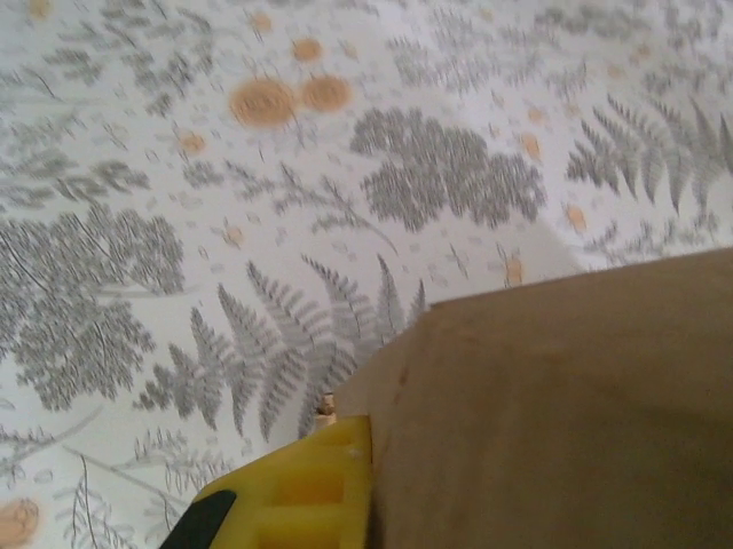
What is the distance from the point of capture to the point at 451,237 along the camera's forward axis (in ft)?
0.884

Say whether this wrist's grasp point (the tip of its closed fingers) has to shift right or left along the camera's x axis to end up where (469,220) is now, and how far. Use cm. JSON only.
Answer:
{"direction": "right", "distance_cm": 5.9}

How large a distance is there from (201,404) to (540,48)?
0.342 meters

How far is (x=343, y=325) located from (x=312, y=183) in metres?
0.089

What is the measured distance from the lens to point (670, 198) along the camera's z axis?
307mm

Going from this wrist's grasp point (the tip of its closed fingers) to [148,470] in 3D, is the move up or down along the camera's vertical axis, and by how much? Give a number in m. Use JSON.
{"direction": "down", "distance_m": 0.056}

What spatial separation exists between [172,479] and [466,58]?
323 mm

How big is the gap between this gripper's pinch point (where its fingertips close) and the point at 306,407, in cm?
13.7

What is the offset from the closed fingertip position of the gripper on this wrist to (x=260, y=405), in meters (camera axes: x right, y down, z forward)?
(-0.056, 0.030, 0.126)

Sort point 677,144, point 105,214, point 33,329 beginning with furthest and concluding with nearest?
point 677,144 > point 105,214 > point 33,329

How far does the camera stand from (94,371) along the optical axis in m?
0.214

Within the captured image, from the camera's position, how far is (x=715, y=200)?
31.2cm

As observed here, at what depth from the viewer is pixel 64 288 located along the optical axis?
225mm

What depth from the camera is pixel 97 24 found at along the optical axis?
0.938ft

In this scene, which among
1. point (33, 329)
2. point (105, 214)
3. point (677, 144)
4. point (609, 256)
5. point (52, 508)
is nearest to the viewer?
point (52, 508)

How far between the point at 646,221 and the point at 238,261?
0.865ft

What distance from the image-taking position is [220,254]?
9.61 inches

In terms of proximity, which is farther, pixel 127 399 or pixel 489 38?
pixel 489 38

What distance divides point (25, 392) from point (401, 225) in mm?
208

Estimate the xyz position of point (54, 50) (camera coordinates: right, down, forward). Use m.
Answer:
(-0.196, -0.139, 0.274)

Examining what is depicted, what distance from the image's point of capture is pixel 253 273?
243 millimetres

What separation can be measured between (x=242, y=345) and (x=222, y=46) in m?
0.203

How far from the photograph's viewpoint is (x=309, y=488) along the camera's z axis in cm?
7.2

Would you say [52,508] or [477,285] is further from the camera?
[477,285]

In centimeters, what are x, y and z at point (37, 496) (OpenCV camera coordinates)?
(-14.6, 9.7, 19.3)

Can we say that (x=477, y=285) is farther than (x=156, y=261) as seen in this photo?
Yes

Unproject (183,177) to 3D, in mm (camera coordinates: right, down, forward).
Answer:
(-108, -56, 257)
